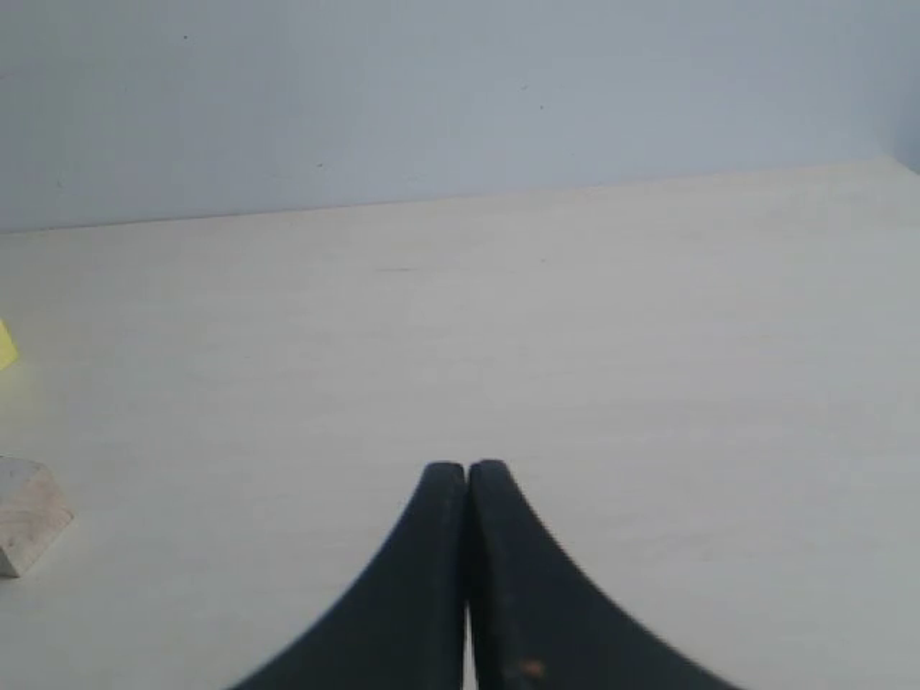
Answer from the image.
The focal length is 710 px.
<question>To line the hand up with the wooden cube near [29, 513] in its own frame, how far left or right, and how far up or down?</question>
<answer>left 20 cm, down 13 cm</answer>
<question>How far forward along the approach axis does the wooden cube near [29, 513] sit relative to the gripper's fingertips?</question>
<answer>19 cm</answer>
